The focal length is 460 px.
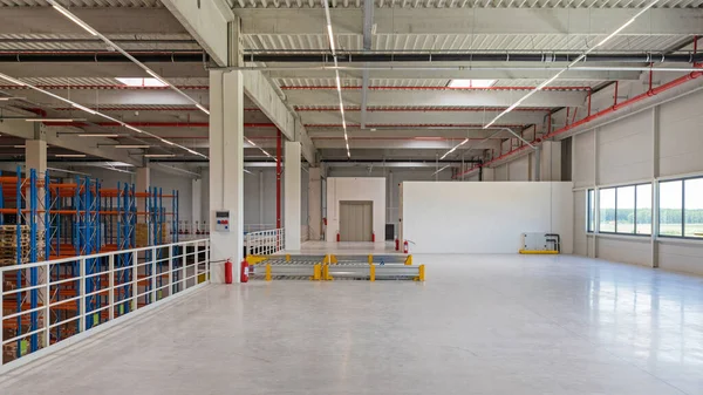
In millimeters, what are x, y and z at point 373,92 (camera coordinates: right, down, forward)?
(785, -3820, 16828)

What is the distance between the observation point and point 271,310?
7.88 meters

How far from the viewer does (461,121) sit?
20.2m

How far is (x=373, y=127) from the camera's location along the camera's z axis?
23.6 m

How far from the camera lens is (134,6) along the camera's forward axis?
9.97 metres

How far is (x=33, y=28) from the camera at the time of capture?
9.89m

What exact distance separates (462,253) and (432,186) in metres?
3.14

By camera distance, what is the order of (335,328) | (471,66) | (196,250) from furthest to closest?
(471,66)
(196,250)
(335,328)

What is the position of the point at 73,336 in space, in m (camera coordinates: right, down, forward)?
(-3.43, 1.72, 5.73)

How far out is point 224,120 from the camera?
10.8 metres

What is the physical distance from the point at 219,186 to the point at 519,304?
691 centimetres

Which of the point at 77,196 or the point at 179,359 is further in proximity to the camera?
the point at 77,196

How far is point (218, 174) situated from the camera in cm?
1077

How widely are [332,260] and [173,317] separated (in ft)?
24.5

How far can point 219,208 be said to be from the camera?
35.5ft

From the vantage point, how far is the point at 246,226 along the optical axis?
3528 cm

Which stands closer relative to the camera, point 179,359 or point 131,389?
point 131,389

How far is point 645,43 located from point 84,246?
1625cm

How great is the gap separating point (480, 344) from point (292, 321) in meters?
2.77

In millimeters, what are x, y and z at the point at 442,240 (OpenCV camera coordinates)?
(3968, 1894, 20297)

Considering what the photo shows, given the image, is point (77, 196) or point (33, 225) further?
point (77, 196)

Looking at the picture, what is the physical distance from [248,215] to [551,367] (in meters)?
32.1

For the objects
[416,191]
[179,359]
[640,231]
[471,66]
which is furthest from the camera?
[416,191]
